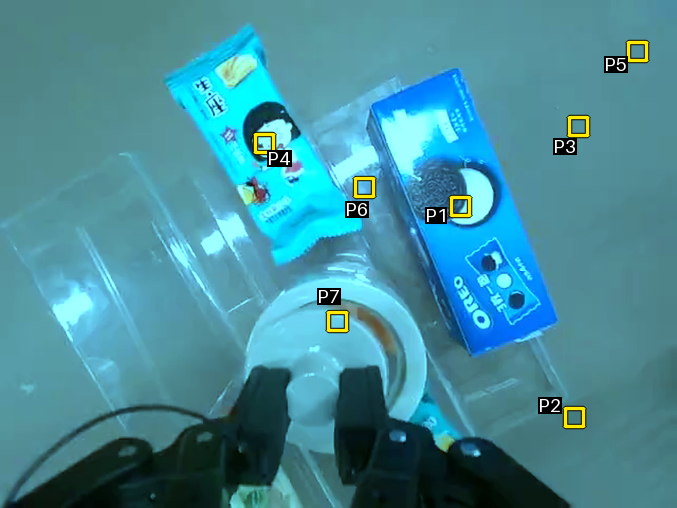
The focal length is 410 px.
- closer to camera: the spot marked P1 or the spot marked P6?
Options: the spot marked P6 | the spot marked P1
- the spot marked P1
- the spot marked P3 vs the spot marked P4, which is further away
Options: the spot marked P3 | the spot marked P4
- the spot marked P3
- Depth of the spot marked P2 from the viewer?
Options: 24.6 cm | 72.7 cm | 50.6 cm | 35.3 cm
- 35.3 cm
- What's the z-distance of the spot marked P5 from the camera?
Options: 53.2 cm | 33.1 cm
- 33.1 cm
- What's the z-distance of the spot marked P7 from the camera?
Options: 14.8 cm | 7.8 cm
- 14.8 cm
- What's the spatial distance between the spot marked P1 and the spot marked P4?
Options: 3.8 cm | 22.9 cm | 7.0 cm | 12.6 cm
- 12.6 cm
